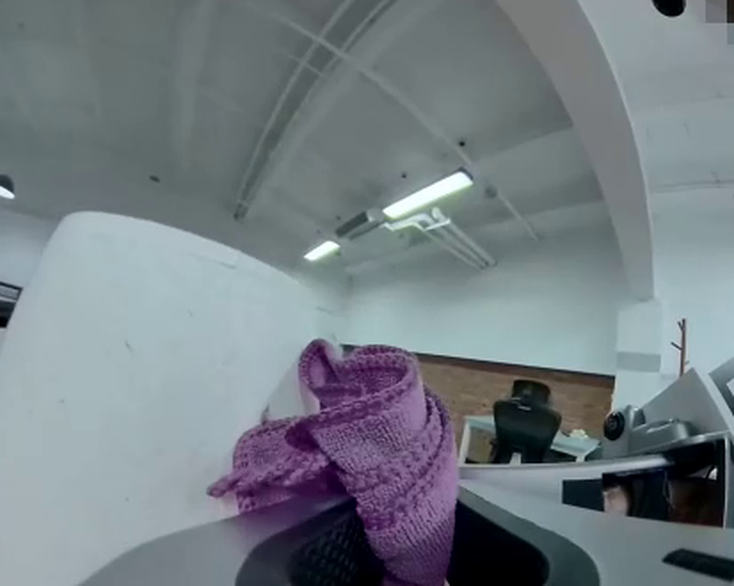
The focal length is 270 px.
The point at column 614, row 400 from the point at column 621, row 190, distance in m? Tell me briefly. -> Close to 2.02 metres.
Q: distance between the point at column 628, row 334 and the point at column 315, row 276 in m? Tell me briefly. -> Around 5.97 metres, point to point.
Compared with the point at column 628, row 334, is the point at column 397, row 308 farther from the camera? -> yep
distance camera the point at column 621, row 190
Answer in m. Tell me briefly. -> Around 1.02 metres.
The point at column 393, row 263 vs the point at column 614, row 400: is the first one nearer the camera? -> nope
